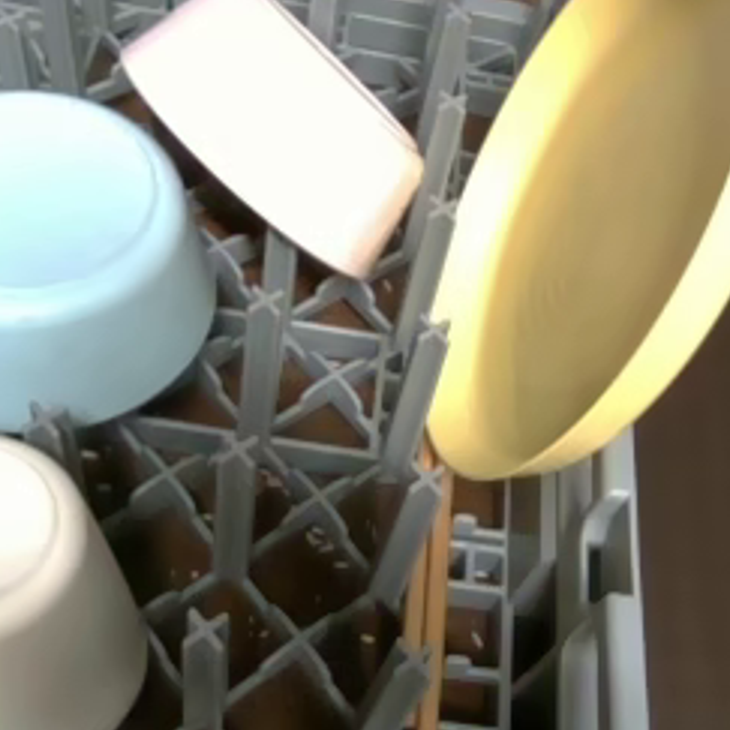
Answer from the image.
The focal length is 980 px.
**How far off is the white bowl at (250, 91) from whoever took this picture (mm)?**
314 mm

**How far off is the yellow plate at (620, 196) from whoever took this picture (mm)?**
324 mm

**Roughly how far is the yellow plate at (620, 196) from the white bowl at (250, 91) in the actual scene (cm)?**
12.6 cm

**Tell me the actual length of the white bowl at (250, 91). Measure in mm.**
102 mm

